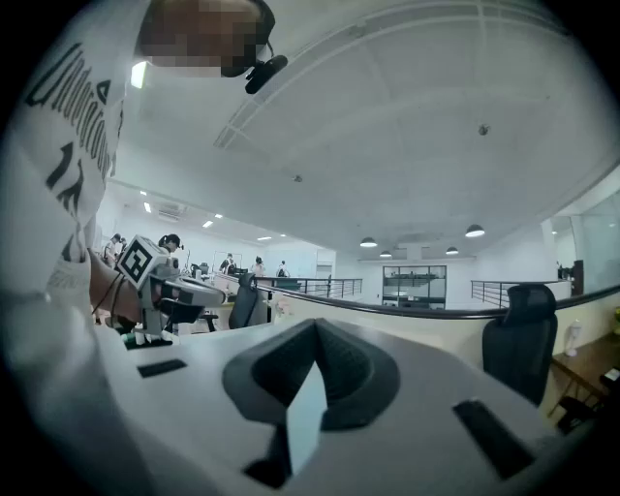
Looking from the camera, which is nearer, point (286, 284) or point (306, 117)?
point (306, 117)

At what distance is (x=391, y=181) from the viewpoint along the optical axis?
3.28 meters

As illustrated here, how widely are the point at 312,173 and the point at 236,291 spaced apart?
3.04 metres

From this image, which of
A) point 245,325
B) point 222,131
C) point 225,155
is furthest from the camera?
point 225,155

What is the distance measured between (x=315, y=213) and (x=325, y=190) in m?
0.81

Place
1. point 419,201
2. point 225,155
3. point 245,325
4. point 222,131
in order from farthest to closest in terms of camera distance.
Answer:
point 419,201
point 225,155
point 222,131
point 245,325

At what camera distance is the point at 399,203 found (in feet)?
13.48

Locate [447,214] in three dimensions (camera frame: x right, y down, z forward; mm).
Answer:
(4521, -1046, 3997)

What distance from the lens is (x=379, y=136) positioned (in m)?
2.15

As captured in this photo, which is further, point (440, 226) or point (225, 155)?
point (440, 226)

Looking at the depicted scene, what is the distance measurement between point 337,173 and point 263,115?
203.2cm

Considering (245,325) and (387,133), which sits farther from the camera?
(387,133)

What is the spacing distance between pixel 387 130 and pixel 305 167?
75.03 inches

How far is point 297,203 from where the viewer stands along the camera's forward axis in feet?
12.87

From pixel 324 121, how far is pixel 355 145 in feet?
2.55

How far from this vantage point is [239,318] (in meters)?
1.22

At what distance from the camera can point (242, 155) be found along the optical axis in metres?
2.62

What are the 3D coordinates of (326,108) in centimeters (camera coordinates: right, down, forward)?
(16.3, -212.5, 178.6)

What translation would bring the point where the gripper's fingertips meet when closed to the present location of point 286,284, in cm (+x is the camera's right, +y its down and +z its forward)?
(-82.6, 104.1, 378.5)

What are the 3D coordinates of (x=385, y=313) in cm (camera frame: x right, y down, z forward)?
(40.1, 40.2, 76.1)

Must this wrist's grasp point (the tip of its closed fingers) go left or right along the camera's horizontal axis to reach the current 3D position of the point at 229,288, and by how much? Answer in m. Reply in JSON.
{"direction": "left", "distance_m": 1.168}

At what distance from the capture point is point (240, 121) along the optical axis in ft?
5.71

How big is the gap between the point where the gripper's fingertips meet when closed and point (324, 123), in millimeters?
2884

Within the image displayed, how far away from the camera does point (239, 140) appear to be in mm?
2316

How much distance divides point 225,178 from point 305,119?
6.116ft

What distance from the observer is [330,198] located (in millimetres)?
4326

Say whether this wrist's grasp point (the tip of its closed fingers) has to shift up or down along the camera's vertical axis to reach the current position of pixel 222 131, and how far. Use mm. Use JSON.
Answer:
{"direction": "up", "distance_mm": 2003}
